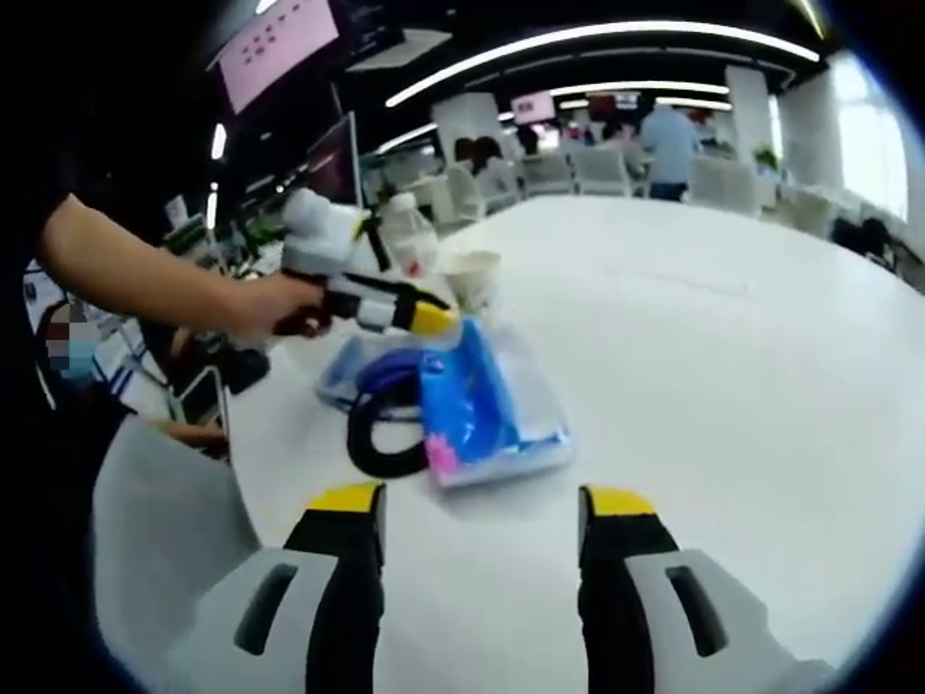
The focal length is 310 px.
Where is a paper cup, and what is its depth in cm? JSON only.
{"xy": [470, 273], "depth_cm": 33.2}
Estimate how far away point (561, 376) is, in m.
0.29
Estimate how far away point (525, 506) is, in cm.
19.1
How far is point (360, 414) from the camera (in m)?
0.29
